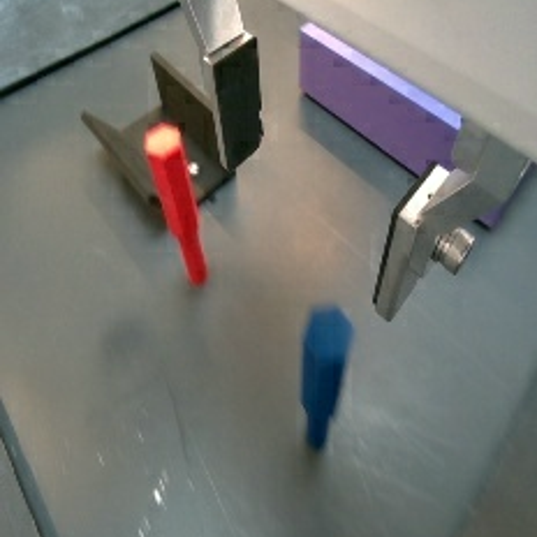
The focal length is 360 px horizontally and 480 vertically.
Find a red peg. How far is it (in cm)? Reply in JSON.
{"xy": [163, 146], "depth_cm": 21.3}
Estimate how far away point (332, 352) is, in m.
0.152
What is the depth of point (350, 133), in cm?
37.6
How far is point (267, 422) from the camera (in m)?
0.242
